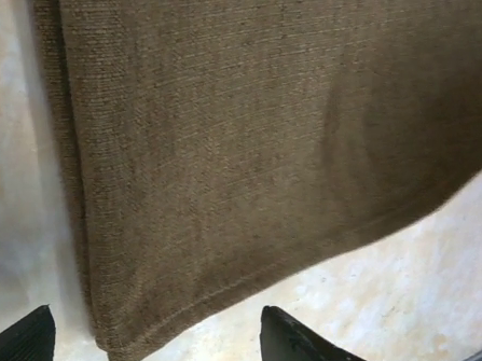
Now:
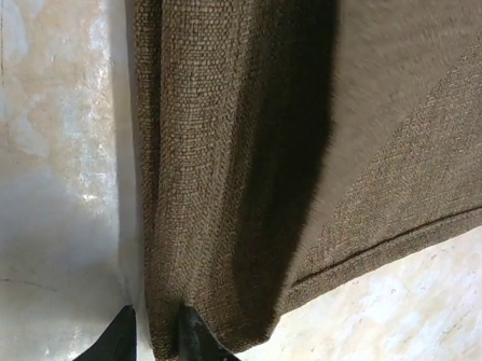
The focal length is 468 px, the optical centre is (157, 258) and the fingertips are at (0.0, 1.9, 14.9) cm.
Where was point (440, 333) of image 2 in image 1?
[379, 317]
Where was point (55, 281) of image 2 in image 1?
out of view
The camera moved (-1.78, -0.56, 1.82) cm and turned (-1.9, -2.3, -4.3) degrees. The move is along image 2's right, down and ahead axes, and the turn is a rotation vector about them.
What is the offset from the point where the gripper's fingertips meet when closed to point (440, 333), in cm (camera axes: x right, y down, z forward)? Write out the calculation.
Match in image 1: (379, 317)
Lens distortion: small
Without the rotation = (379, 317) rotated by (1.9, 2.3, 4.3) degrees = (397, 320)
Shift in x = 397 - 440 = -43 px
Pixels from centre = 397 - 157 = 240 px
Depth = (focal length · move right - pixels from centre · move ahead) / shift = (468 · (-1.78) - 240 · 1.82) / (-43) = (-833.04 - 436.8) / (-43) = -1269.84 / (-43) = 29.5 cm
Right of the camera ≈ 18.1 cm
Down from the camera ≈ 4.8 cm
From the fingertips = (right, down, depth) - fingertips = (18.1, 4.8, 29.5) - (0.0, 1.9, 14.9) = (18.1, 2.9, 14.6) cm
Would closing now pinch that exact spot? no
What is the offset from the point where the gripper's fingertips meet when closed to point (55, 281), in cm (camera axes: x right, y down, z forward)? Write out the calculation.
Match in image 1: out of view, so can't triangulate
Depth by eye ≈ 13.3 cm
Right of the camera = (x - centre x) · depth / focal length = (55 - 157) · 13.3 / 468 = -2.9 cm
Down from the camera = (y - centre y) · depth / focal length = (281 - 258) · 13.3 / 468 = 0.7 cm
From the fingertips = (right, down, depth) - fingertips = (-2.9, 0.7, 13.3) - (0.0, 1.9, 14.9) = (-2.9, -1.2, -1.6) cm
Would closing now pinch that exact spot? no
